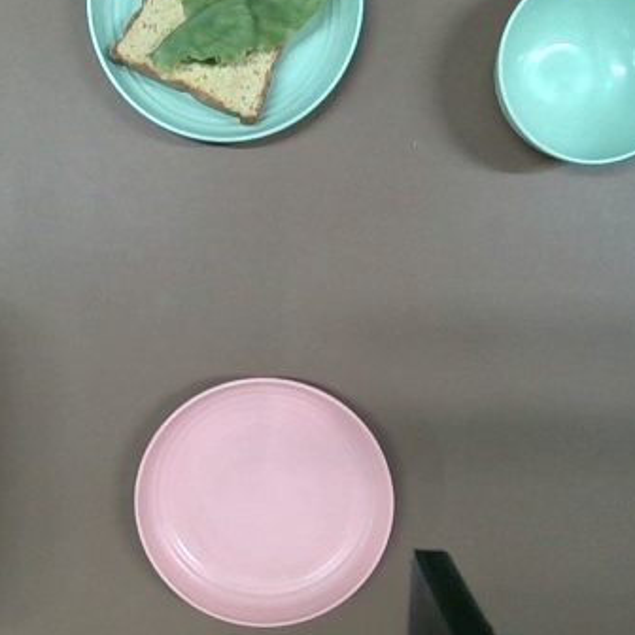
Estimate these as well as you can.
Input: To grab the pale pink plate at pixel (263, 484), do I steer left or right?
(1) right
(2) left
Output: (1) right
Input: Estimate how far from the lens the pale pink plate at pixel (263, 484) is.
(1) 946 millimeters
(2) 580 millimeters
Output: (2) 580 millimeters
